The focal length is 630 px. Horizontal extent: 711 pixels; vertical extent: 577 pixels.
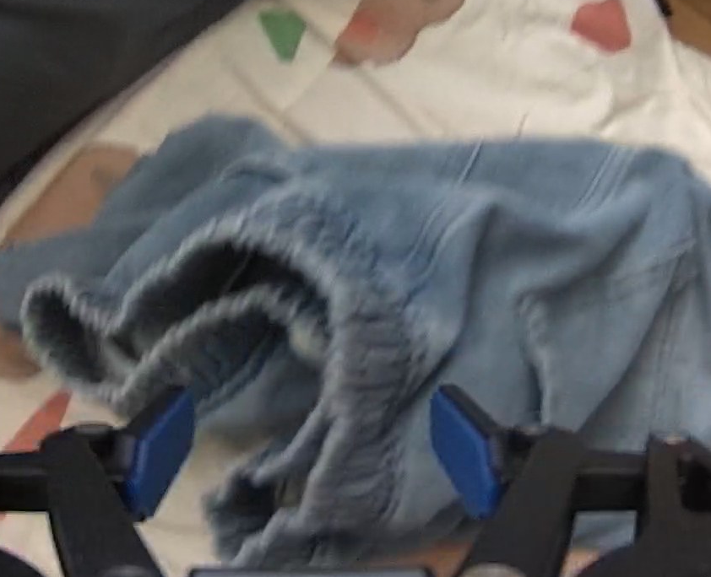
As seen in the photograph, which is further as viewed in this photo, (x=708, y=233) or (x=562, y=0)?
(x=562, y=0)

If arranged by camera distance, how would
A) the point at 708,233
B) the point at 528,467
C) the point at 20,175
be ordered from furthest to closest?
the point at 20,175, the point at 708,233, the point at 528,467

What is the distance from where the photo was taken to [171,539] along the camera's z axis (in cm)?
29.8

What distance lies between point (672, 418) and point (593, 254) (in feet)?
0.42

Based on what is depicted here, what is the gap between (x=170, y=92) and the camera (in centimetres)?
41.5

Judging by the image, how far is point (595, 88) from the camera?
448 millimetres

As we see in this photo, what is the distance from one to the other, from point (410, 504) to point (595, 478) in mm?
147

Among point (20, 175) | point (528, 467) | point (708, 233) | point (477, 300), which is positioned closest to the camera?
point (528, 467)

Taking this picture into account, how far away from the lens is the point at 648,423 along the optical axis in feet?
1.03

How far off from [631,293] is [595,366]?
0.127 ft

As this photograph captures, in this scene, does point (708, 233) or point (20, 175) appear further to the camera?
point (20, 175)

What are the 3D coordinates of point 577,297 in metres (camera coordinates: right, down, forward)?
(0.094, 0.005, 0.257)

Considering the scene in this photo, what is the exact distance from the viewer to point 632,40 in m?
0.45

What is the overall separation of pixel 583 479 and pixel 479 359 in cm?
15.1

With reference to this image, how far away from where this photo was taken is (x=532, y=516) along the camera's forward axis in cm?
7.2

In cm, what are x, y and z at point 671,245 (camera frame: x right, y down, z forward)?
(15.2, -1.9, 27.5)

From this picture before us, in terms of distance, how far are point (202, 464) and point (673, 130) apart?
430mm

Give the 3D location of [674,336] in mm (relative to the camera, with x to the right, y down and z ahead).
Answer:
(171, 28, 307)

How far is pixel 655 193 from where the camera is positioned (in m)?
0.28

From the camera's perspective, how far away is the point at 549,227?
0.24m

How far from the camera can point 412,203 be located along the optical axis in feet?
0.78

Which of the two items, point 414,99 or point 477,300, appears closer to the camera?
point 477,300

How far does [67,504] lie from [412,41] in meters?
0.44
